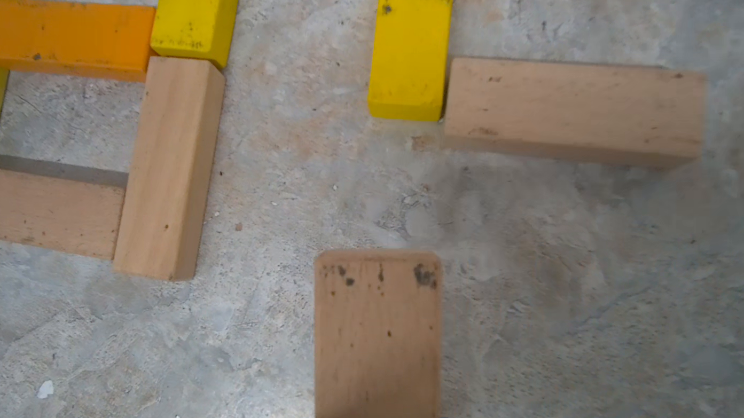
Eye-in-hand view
### The plain tan wooden bar seen at (618, 115) — how long is it?
9.1 cm.

